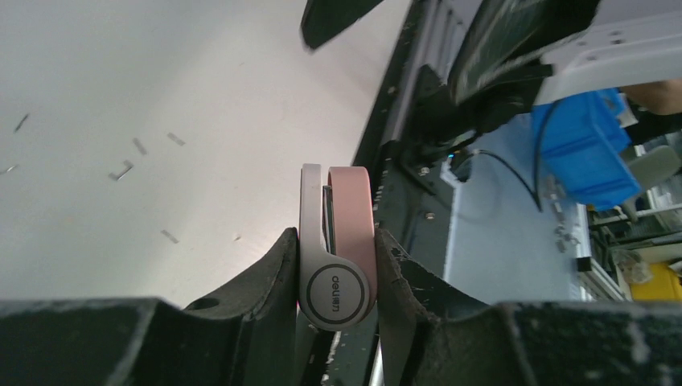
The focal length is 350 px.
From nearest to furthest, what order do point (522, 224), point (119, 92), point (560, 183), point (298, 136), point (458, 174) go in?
1. point (119, 92)
2. point (298, 136)
3. point (458, 174)
4. point (522, 224)
5. point (560, 183)

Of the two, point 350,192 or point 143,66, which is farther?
point 143,66

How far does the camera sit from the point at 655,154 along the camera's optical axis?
10.778 ft

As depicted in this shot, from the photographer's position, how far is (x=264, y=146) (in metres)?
0.29

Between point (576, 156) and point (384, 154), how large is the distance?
50.6cm

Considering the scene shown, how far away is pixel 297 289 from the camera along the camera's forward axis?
0.12m

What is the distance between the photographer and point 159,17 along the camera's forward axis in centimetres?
26.6

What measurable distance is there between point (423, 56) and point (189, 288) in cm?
45.3

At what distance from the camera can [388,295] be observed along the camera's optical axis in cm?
10.5

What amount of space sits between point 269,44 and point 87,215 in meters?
0.22

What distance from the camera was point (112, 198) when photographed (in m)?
0.21

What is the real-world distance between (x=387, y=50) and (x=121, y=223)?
0.38 m

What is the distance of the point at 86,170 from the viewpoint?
208mm

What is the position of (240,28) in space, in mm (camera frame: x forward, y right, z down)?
(315, -94, -153)

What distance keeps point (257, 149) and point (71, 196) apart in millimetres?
131

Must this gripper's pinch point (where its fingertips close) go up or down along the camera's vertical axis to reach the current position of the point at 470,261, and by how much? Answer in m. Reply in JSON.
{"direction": "down", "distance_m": 0.066}

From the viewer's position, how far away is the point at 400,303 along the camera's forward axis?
0.277 feet

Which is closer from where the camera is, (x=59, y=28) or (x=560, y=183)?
(x=59, y=28)

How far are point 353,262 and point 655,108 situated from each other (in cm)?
134.2

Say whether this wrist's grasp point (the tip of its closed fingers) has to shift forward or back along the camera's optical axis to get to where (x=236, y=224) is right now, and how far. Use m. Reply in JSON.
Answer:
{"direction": "forward", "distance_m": 0.109}

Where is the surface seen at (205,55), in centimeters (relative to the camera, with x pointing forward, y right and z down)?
(28.3, -11.4, -11.5)

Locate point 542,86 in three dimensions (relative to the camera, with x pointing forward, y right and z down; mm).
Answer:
(341, 197, -108)

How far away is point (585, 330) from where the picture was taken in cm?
3.2

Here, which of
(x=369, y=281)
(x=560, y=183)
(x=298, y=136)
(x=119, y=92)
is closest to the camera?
(x=369, y=281)

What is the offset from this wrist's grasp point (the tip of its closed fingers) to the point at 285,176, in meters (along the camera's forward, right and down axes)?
(0.151, -0.048, -0.034)

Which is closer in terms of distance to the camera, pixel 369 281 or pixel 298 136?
pixel 369 281

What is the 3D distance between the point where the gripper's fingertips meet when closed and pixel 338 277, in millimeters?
29
